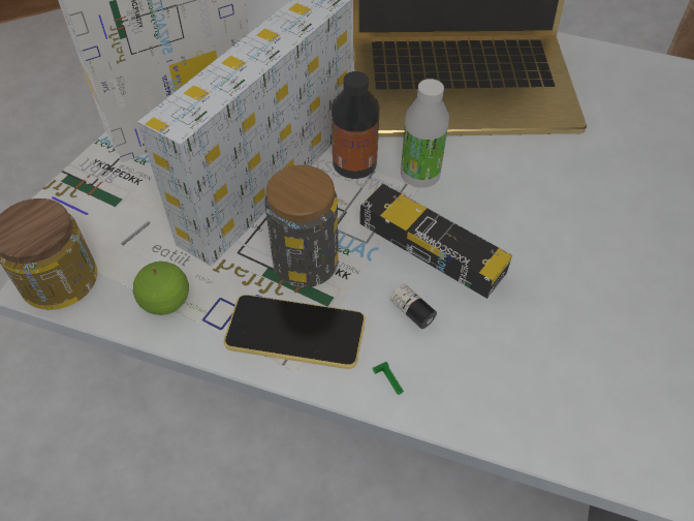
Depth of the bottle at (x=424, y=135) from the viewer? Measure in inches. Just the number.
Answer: 33.6
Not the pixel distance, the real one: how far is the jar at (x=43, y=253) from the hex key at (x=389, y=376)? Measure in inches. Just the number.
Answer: 15.0
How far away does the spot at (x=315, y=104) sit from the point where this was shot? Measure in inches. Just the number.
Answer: 34.7
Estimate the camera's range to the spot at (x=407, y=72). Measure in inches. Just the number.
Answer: 41.3
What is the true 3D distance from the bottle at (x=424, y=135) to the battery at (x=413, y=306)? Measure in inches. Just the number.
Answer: 8.4
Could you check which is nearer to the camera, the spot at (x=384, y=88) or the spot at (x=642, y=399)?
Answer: spot at (x=642, y=399)
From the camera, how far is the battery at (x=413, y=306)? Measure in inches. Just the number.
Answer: 31.0
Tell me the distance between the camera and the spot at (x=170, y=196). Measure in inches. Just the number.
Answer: 30.7
